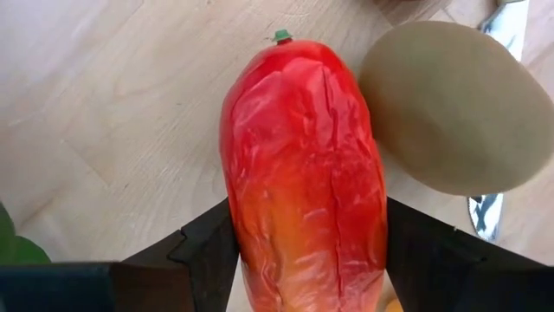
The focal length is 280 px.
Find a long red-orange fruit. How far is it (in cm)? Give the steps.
Position in the image: (260, 261)
Opposite edges: (227, 192), (382, 165)
Span in the image = √((382 − 227)² + (192 − 165)²) = 157 px
Physical span ≈ 4.6 cm
Distance = focal length × physical span ÷ span in the image = 280 × 4.6 ÷ 157 = 8.2 cm
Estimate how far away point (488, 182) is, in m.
0.089
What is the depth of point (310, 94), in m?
0.071
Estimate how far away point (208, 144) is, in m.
0.133
